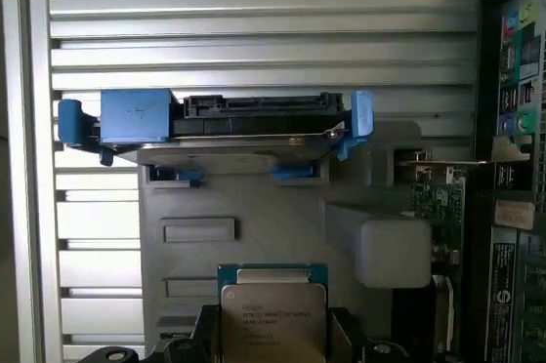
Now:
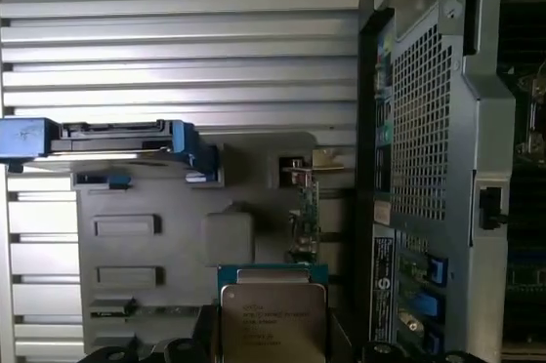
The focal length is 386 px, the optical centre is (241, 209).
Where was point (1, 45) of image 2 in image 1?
[49, 17]
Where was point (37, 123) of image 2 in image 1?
[160, 96]
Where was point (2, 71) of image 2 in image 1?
[50, 48]
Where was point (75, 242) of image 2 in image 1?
[136, 249]
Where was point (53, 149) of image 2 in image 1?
[177, 132]
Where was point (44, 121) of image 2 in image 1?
[168, 93]
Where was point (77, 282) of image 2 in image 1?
[138, 296]
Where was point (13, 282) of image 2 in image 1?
[61, 295]
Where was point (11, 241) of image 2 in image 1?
[59, 247]
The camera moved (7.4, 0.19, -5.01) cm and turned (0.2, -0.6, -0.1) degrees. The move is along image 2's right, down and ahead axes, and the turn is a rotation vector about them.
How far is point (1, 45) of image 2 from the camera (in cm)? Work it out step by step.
Same point in image 1: (49, 17)
Lens distortion: small
With the camera's turn undone = (49, 17) rotated by (-0.2, 0.6, 0.1) degrees = (55, 19)
Parallax in x = 55 - 1 = 54 px
Pixels from centre = 55 - 241 = -186 px
Depth = (focal length × move right - pixels from centre × move ahead) / parallax = (386 × 7.4 - (-186) × (-5.01)) / 54 = (2856.4 - 931.86) / 54 = 1924.54 / 54 = 35.6 cm
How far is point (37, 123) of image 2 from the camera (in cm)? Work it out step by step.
Same point in image 1: (160, 96)
Lens distortion: small
With the camera's turn undone = (160, 96) rotated by (-0.2, 0.6, 0.1) degrees = (164, 98)
Parallax in x = 164 - 37 = 127 px
Pixels from centre = 164 - 241 = -77 px
Depth = (focal length × move right - pixels from centre × move ahead) / parallax = (386 × 7.4 - (-77) × (-5.01)) / 127 = (2856.4 - 385.77) / 127 = 2470.63 / 127 = 19.5 cm
